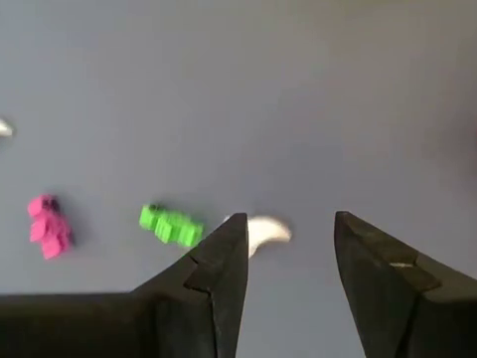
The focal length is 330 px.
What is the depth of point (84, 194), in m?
0.184
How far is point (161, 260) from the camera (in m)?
0.182
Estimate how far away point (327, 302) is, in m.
0.170
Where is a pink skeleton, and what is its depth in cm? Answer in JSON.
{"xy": [50, 233], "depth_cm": 17.5}
